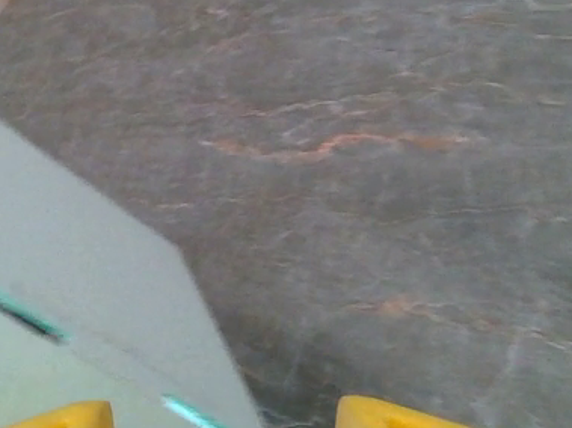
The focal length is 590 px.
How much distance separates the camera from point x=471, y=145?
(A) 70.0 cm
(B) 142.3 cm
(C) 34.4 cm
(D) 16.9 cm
(C) 34.4 cm
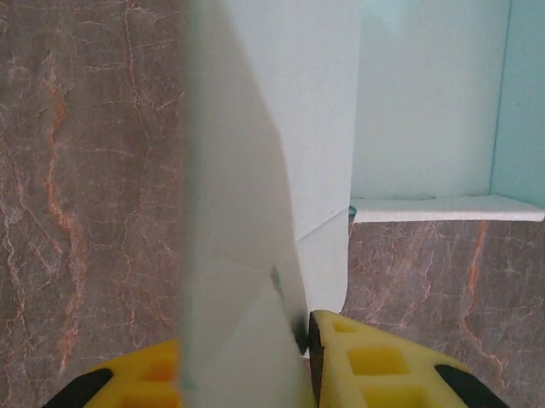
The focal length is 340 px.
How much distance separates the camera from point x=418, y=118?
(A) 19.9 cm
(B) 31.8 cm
(A) 19.9 cm
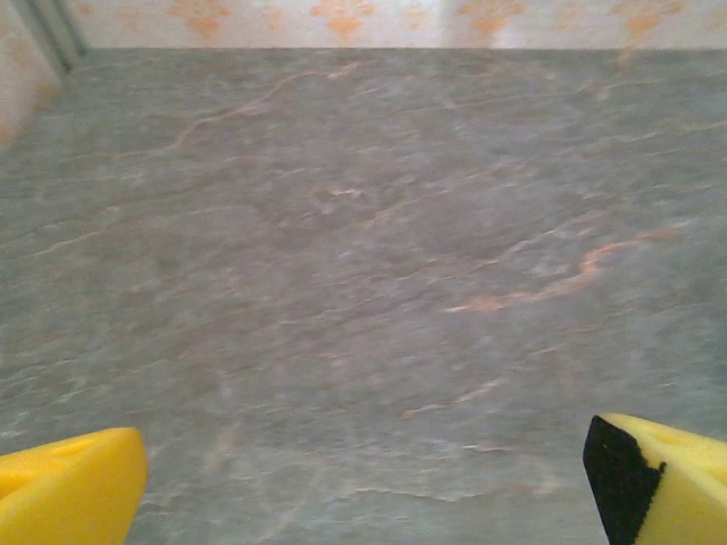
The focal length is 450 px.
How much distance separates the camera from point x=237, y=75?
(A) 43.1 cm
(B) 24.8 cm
(A) 43.1 cm
